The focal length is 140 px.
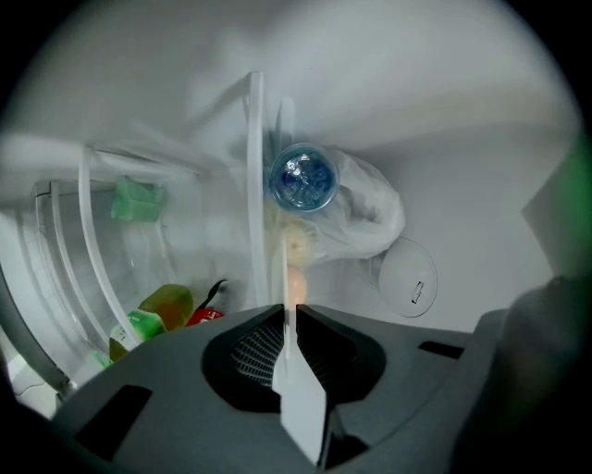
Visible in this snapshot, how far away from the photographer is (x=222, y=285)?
14.26 inches

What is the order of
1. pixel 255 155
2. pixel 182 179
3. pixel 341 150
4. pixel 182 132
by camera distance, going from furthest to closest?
pixel 182 179 > pixel 341 150 > pixel 182 132 > pixel 255 155

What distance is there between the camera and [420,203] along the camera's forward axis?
0.15 metres

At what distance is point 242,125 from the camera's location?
120 millimetres

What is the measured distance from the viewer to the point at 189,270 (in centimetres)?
36.3

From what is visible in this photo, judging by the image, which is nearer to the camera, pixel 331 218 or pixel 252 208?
pixel 252 208

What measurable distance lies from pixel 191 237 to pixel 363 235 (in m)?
0.42

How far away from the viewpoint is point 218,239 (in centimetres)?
35.4

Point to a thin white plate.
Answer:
(285, 278)

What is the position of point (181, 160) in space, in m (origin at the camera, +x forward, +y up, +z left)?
(0.190, 0.134, 0.202)

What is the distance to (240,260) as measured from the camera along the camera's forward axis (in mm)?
371

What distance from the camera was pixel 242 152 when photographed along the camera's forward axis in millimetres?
203

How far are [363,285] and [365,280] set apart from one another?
22mm

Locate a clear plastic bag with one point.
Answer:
[356, 208]

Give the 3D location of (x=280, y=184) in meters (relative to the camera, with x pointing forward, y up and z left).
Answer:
(0.121, 0.046, 0.013)

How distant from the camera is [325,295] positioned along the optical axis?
16.01 inches

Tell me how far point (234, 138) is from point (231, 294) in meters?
0.36

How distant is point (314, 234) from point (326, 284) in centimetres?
22.3

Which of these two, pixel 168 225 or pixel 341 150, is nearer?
pixel 341 150
